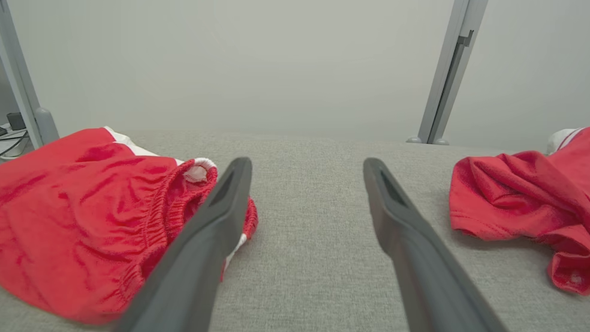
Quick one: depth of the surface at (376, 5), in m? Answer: 0.569
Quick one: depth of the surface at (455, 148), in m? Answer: 0.412
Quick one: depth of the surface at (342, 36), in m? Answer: 0.607
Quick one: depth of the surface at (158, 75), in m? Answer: 0.696
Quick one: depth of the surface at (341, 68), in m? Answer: 0.643
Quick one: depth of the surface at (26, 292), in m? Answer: 0.199
